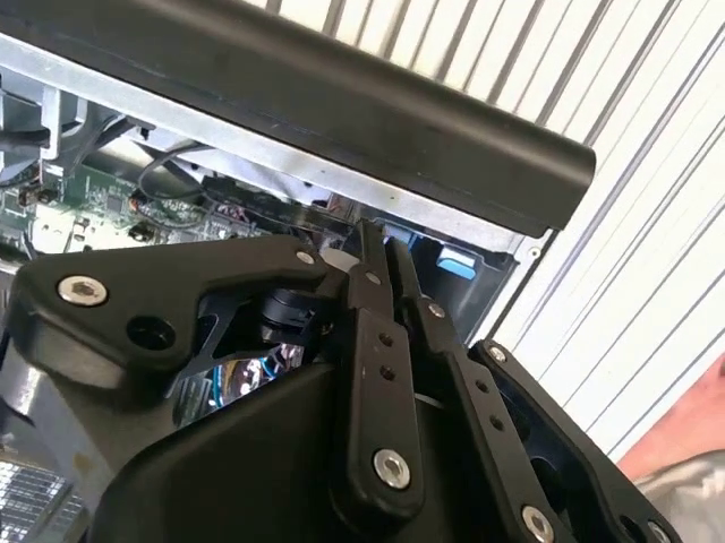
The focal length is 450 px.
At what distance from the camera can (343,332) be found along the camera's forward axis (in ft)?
0.33

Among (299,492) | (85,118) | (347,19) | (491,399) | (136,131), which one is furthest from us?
(347,19)

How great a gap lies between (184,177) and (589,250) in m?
0.32

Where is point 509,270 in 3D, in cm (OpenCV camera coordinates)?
(6.3, 0.1, 18.9)

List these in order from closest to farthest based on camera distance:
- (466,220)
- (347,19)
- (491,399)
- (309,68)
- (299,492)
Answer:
(299,492), (491,399), (309,68), (466,220), (347,19)

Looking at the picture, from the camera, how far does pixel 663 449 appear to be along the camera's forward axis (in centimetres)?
56.2

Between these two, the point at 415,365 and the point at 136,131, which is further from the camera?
the point at 136,131

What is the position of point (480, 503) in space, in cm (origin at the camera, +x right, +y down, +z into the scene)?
(1.9, 3.8, 7.2)

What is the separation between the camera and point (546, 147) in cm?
16.7

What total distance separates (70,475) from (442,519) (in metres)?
0.06

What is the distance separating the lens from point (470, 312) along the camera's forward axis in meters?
0.22

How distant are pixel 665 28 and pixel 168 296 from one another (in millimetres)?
337

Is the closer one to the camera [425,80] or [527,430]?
[527,430]

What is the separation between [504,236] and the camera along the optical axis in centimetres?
17.8

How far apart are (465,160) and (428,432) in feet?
0.36

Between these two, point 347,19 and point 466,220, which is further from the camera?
point 347,19

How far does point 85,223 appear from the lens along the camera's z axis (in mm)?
347

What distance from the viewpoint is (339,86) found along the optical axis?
155mm

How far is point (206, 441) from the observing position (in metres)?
0.06

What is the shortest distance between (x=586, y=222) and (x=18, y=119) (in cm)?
37.8

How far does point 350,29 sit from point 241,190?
130mm

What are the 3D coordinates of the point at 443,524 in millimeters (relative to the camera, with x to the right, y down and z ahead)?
(13, 40, 69)

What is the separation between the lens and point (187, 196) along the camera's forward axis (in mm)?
339
